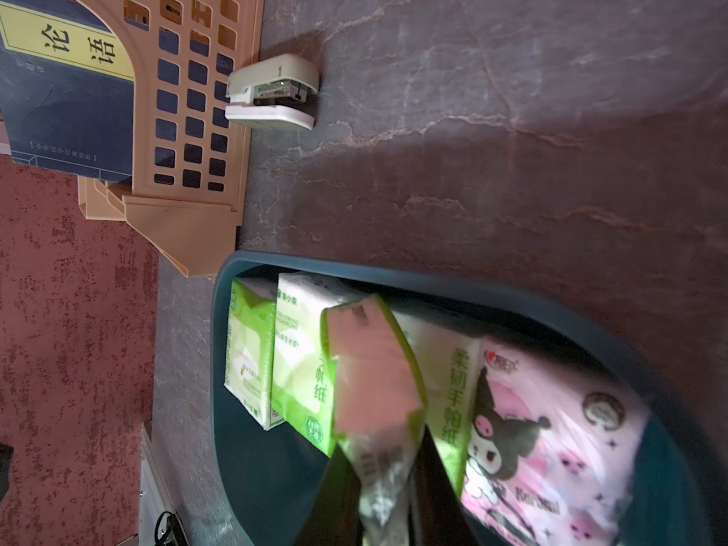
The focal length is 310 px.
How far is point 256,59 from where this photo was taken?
0.944ft

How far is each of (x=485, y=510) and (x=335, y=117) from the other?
22.6 cm

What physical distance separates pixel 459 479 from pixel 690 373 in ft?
0.30

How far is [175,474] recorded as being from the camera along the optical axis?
53.2 cm

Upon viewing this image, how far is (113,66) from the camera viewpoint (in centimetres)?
27.2

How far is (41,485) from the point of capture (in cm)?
59.1

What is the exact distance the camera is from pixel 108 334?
59.0 cm

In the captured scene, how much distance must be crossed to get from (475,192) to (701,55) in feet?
0.28

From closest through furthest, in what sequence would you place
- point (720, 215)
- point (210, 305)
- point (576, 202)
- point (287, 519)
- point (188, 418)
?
1. point (720, 215)
2. point (576, 202)
3. point (287, 519)
4. point (210, 305)
5. point (188, 418)

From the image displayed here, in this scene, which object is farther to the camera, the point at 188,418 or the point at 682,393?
the point at 188,418

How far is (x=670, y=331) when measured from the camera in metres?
0.10

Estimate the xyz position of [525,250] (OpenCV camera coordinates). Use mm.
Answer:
(73, -10, 134)

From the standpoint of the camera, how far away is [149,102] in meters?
0.25

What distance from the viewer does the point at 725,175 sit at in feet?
0.30

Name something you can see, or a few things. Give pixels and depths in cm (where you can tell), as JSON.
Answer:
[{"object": "green-and-white packet", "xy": [373, 378]}, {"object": "pink cartoon packet", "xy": [553, 440], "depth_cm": 9.9}]

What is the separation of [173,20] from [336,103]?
148 millimetres

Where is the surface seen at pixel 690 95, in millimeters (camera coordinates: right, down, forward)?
(110, -56, 95)

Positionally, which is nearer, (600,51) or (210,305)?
(600,51)
